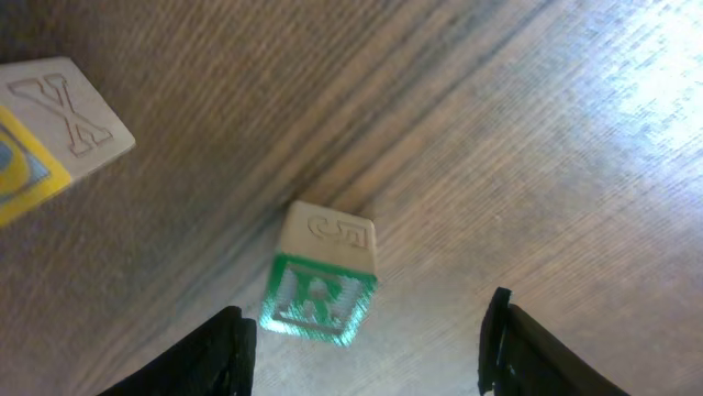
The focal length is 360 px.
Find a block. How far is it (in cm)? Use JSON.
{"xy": [323, 274], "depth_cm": 10.0}
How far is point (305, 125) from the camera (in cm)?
11.2
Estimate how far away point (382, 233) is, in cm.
13.0
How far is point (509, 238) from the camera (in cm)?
13.0
